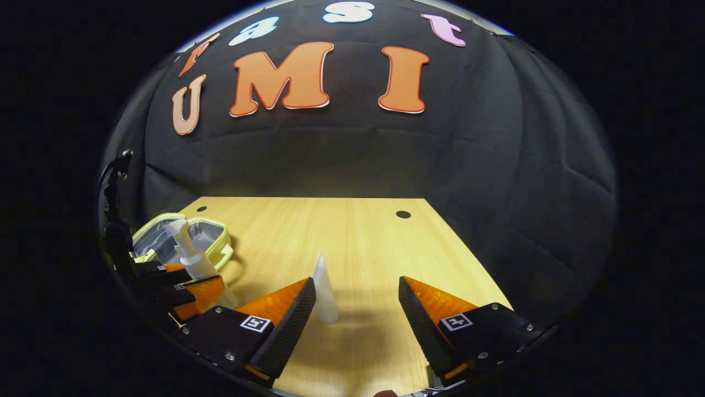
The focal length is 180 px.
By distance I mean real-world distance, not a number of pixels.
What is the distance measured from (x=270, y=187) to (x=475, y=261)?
768mm

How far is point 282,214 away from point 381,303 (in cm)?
45.8

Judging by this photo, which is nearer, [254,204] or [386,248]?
[386,248]

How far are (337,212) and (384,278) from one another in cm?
32.2

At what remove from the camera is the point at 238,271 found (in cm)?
32.8

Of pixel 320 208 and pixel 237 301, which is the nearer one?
pixel 237 301

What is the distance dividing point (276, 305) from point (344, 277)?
0.272 m

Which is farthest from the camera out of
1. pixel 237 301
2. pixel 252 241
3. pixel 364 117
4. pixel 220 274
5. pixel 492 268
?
pixel 492 268

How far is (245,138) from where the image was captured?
516 mm

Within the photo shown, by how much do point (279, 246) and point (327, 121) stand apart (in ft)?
1.490

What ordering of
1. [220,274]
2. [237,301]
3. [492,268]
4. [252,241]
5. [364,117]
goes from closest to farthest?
1. [237,301]
2. [220,274]
3. [252,241]
4. [364,117]
5. [492,268]

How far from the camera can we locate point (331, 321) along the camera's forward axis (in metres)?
0.240

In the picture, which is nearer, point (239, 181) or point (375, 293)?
point (375, 293)

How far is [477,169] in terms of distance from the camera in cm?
55.8

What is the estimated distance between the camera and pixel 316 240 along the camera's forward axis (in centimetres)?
45.8

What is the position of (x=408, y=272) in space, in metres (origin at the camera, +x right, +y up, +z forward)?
(0.125, -0.173, 0.352)

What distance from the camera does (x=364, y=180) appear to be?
0.662 meters

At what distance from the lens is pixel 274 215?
1.882 ft

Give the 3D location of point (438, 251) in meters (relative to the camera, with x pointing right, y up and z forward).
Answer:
(0.224, -0.143, 0.407)

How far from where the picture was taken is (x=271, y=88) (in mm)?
410

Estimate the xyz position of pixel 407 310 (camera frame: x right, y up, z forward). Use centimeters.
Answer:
(4.3, -9.5, 11.1)

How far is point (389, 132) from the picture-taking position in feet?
1.777

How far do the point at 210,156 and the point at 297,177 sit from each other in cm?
41.3
